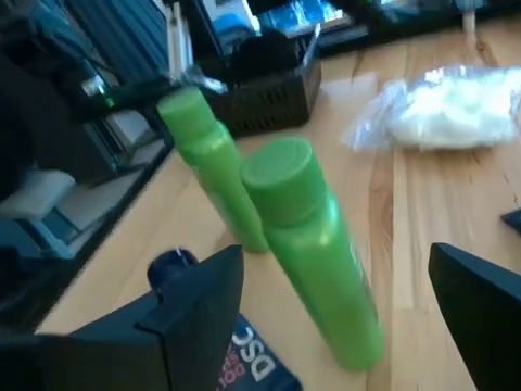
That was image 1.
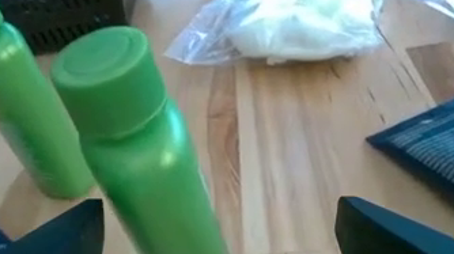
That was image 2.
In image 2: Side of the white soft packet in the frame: right.
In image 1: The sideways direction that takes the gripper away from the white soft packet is left.
